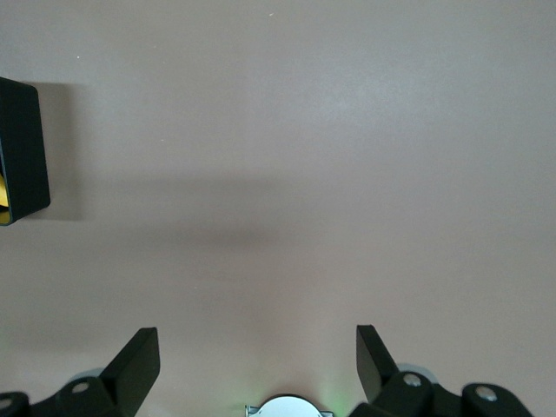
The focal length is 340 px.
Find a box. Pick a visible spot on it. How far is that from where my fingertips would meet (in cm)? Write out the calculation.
Where the fingertips would meet: pixel (258, 332), depth ~ 16.4 cm
Box: pixel (23, 148), depth ~ 57.4 cm
Forward = object depth - fingertip depth = 57.4 - 16.4 = 41.0 cm
Right of the fingertips ~ -43.2 cm
Down from the fingertips ~ -16.6 cm
Straight-line distance = sqrt(forward**2 + right**2 + down**2) = sqrt(41.0**2 + (-43.2)**2 + (-16.6)**2) = 61.8 cm
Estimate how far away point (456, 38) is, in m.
0.532
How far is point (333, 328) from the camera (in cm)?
66.9
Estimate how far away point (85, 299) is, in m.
0.694
